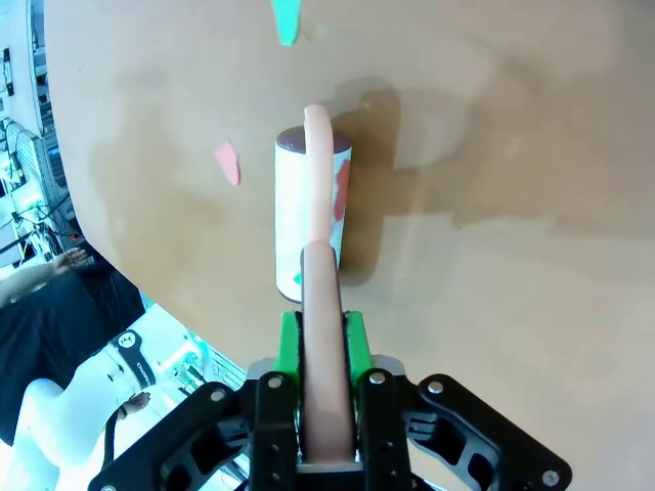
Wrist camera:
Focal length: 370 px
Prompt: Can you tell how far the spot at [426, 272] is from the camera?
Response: around 0.215 metres

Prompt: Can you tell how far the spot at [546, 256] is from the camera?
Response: around 0.166 metres

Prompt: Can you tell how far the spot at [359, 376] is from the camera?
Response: around 0.117 metres

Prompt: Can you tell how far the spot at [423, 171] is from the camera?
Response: around 0.188 metres

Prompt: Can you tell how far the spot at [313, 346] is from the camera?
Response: around 0.134 metres

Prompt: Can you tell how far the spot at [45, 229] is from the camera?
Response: around 1.370 metres

